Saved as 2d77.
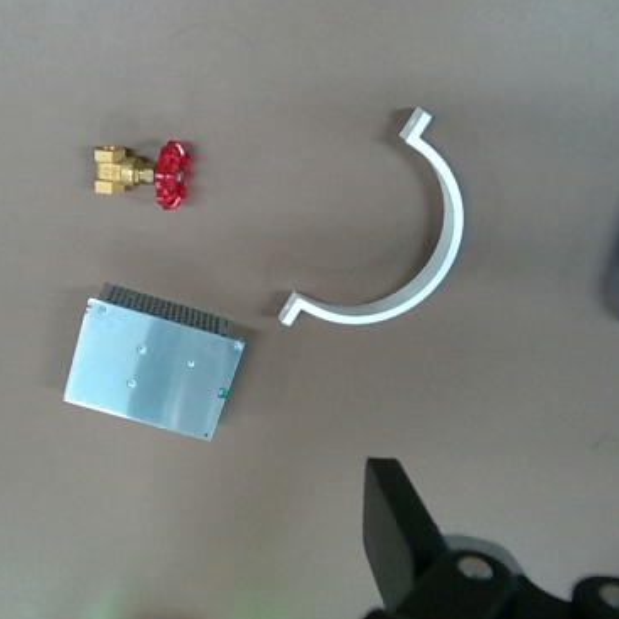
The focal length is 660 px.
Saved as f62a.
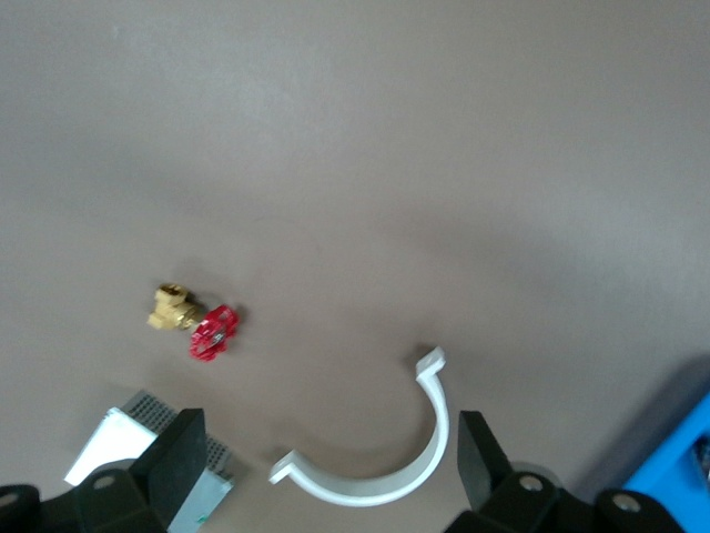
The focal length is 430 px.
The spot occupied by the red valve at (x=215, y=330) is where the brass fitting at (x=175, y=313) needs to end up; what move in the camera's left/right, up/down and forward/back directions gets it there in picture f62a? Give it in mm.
39 millimetres to the right, 12 millimetres down, 14 millimetres back
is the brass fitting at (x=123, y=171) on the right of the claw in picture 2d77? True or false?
false
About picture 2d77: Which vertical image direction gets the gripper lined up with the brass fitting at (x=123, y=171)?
up
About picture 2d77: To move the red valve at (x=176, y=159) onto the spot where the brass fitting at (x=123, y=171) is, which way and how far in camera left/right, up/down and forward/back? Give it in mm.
41 millimetres to the left, 7 millimetres down, 15 millimetres forward
